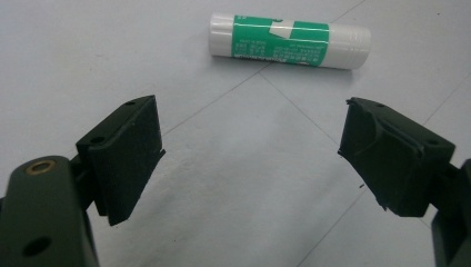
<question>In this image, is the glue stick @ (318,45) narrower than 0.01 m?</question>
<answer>No</answer>
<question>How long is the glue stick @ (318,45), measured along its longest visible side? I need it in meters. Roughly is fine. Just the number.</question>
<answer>0.09</answer>
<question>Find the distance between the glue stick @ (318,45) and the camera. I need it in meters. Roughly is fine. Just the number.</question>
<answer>0.14</answer>
